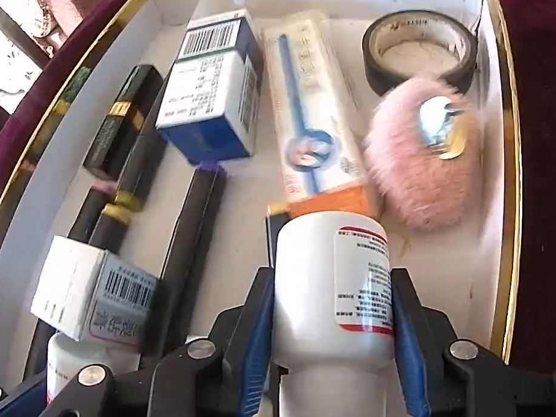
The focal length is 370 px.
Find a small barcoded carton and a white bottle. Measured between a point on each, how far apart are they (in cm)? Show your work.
Small barcoded carton: at (89, 296), depth ~ 10.2 cm
White bottle: at (334, 290), depth ~ 9.5 cm
Gap across the image ~ 8.2 cm
Depth gap = 10.2 - 9.5 = 0.7 cm
Distance = sqrt(gap across the image**2 + depth gap**2) = sqrt(8.2**2 + 0.7**2) = 8.2 cm
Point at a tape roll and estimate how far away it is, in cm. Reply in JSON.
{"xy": [403, 46], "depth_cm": 18.6}
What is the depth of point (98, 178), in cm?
17.5
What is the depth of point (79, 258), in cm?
10.8
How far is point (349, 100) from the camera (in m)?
0.161
